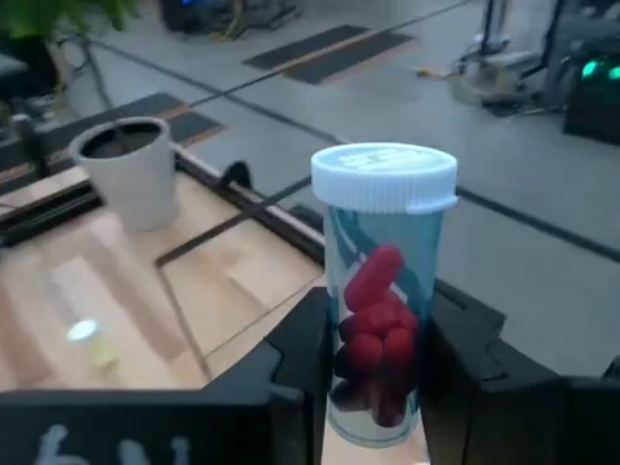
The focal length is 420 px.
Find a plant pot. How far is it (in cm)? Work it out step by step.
Pixel: (131, 176)
Edge pixels: (92, 184), (174, 166)
Apparent span = √((174 − 92)² + (184 − 166)²) = 84 px
Physical span ≈ 11.6 cm
Depth = focal length × physical span / apparent span = 420 × 11.6 / 84 = 58.0 cm
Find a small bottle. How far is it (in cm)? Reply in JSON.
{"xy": [384, 182], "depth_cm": 7.1}
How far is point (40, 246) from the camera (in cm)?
65.1
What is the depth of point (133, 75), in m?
3.936
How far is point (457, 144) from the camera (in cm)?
246.9
